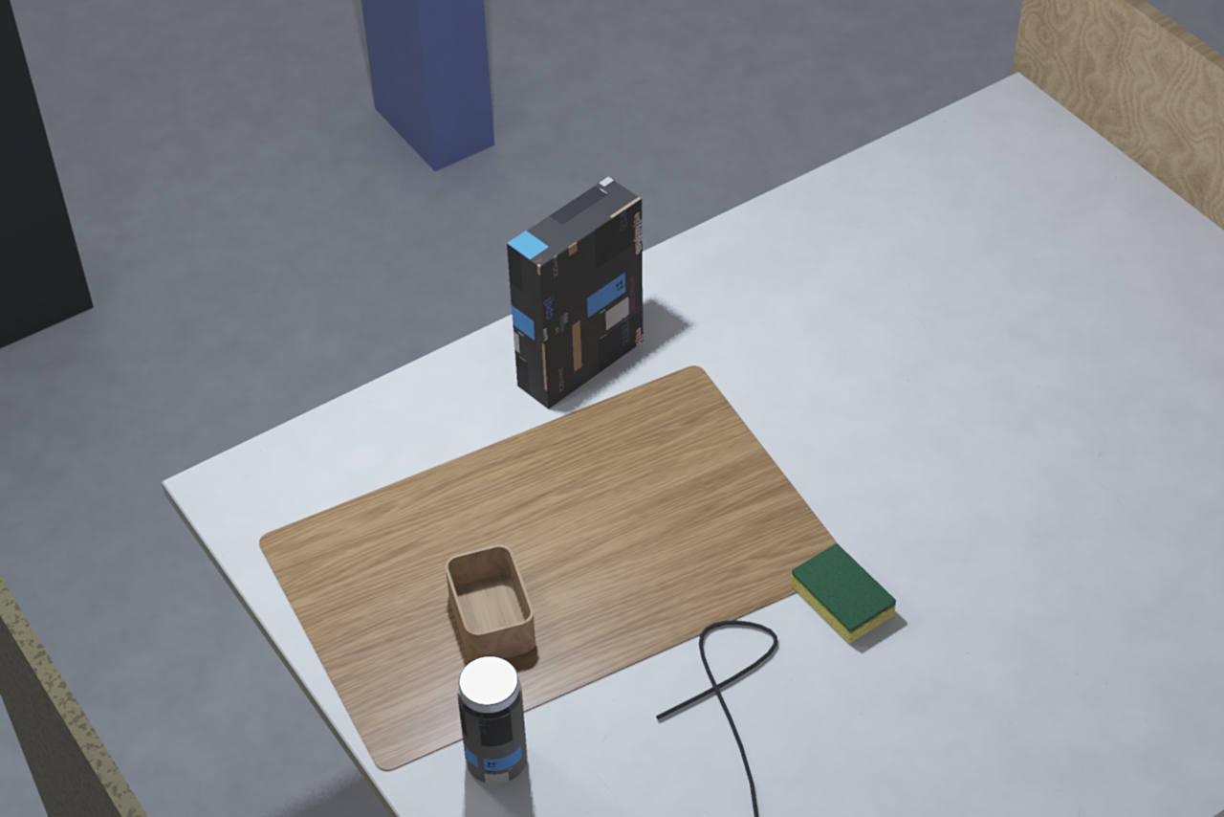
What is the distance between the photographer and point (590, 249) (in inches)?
97.12

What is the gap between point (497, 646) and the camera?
231.6 centimetres

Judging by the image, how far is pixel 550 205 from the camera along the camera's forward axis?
4.188 metres

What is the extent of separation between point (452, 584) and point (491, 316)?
1.684 m

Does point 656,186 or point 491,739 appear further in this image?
point 656,186

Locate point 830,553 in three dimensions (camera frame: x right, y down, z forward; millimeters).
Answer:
(242, 161, 2392)

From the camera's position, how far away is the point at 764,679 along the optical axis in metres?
2.314

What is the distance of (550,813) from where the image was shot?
7.236ft

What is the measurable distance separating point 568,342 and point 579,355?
3.9 cm

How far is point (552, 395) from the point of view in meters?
2.575

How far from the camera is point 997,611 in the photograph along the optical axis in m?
2.369

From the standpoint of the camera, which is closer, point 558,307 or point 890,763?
point 890,763

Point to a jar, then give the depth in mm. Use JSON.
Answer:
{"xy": [492, 720], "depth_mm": 2141}

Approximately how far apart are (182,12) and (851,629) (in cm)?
280.6

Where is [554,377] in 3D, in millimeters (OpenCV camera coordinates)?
(-68, -37, 2557)

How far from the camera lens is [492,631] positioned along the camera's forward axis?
2.296 meters

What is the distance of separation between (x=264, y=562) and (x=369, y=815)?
3.077 ft

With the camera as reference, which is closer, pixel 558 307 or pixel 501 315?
pixel 558 307
